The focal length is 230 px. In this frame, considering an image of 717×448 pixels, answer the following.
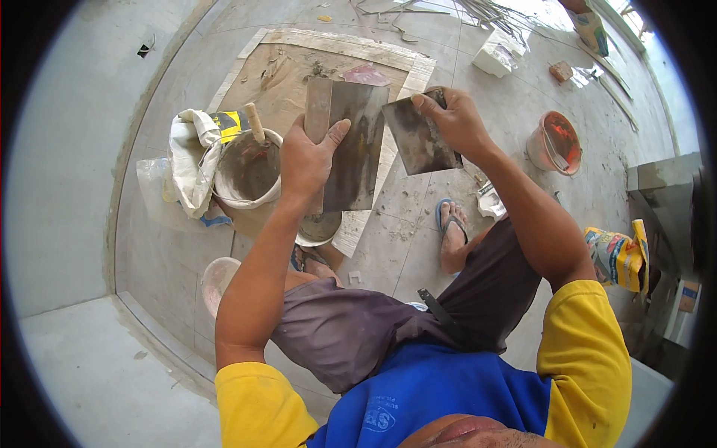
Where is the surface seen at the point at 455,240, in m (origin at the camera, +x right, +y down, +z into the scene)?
(0.297, 0.048, 0.660)

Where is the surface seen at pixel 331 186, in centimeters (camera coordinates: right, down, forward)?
(-4.0, -5.7, 33.9)

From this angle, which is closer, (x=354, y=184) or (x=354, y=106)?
(x=354, y=106)

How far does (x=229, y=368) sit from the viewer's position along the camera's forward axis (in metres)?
0.207

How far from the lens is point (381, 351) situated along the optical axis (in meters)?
0.414

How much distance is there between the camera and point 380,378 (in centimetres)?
31.3

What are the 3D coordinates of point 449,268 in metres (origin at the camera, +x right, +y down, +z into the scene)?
(0.284, 0.137, 0.669)

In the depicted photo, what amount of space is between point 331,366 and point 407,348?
14.4 cm

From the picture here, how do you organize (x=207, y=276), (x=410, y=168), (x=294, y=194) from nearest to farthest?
(x=294, y=194) < (x=410, y=168) < (x=207, y=276)

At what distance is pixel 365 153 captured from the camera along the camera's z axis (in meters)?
0.327

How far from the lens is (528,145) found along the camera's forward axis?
669 mm

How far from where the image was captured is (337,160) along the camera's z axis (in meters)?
0.317

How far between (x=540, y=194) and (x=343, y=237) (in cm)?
56.6

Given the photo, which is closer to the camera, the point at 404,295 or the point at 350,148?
the point at 350,148

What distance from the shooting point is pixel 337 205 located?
360 mm

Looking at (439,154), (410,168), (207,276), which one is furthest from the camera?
(207,276)

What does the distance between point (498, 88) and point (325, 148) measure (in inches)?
35.00

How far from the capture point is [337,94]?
0.268 metres

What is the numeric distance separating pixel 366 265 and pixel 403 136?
0.517 metres

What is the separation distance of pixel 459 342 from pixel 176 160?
0.821 metres

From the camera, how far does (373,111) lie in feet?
0.968

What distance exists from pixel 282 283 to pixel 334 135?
0.675ft
